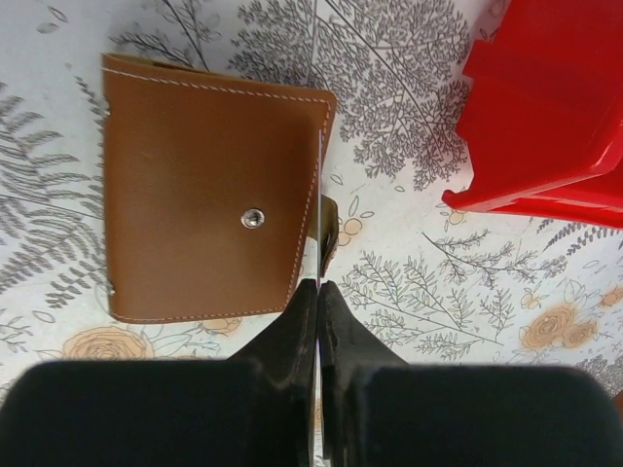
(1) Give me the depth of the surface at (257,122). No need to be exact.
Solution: 15 cm.
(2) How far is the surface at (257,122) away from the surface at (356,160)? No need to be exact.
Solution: 5 cm.
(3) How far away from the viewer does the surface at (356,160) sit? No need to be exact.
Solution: 18 cm.
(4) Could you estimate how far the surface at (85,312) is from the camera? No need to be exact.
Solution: 19 cm.
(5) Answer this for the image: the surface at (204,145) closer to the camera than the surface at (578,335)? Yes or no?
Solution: Yes.
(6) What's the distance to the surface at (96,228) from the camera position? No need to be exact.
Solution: 17 cm.
